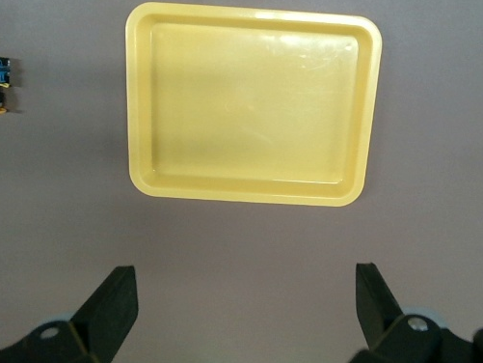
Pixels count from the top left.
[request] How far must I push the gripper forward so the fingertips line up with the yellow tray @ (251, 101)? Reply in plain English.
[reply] The remaining forward travel before the fingers are even with the yellow tray @ (251, 101) is 14.8in.
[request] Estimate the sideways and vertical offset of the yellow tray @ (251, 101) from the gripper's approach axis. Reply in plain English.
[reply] The alignment correction needed for the yellow tray @ (251, 101) in the gripper frame is 0.6in to the left and 2.5in up.
